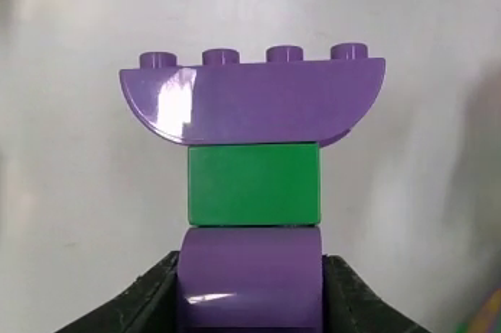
Seen from the camera, the purple brick at pixel [250, 281] lies at a depth of 0.121 m.
The span of the long green brick at pixel [240, 185] along its longest direction is 0.031 m.
Edge to edge, the long green brick at pixel [240, 185] spans 0.019 m.
